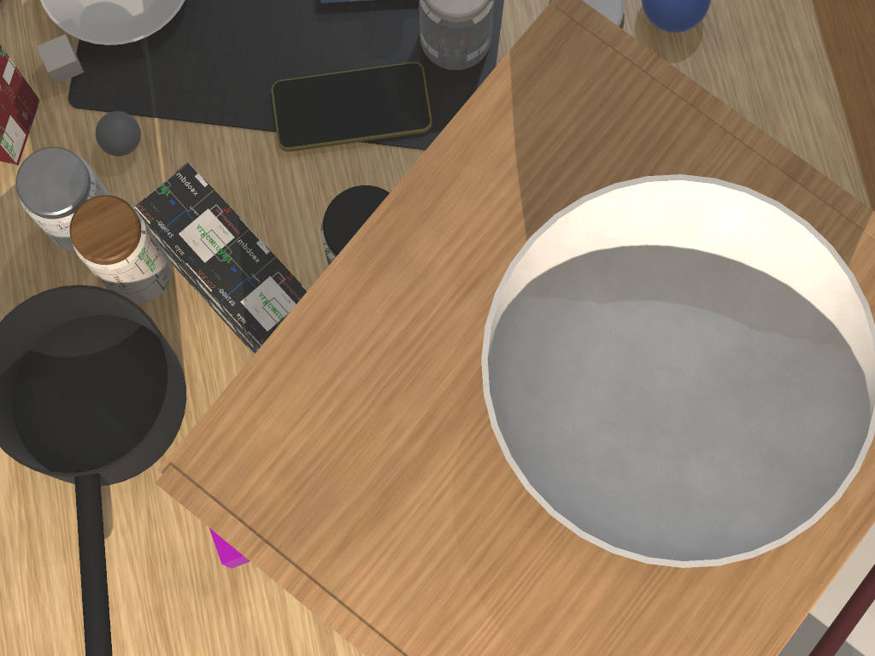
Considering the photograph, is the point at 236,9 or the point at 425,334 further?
the point at 236,9

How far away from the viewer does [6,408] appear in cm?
135.8

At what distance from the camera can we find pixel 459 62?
142.7 cm

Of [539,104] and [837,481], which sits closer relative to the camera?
[837,481]

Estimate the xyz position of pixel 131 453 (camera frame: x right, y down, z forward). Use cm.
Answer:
(-26.4, 10.8, 127.5)

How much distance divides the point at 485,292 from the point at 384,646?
7.28 inches

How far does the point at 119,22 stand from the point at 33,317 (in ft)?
1.04

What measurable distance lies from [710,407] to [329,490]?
196mm

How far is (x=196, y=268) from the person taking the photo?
1208mm

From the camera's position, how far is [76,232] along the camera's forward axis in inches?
49.67

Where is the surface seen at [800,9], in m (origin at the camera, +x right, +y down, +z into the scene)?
(0.359, -0.315, 1.466)

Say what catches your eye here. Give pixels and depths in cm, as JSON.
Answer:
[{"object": "ball", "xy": [118, 133], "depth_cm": 139.6}, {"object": "jar", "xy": [56, 190], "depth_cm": 130.2}]

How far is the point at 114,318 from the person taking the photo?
1395 mm

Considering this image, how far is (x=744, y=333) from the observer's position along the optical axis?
29.55 inches

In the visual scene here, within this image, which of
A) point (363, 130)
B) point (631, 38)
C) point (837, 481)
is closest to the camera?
point (837, 481)

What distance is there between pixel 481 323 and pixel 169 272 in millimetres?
696

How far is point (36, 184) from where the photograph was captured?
1.30 m

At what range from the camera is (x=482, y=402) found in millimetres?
748
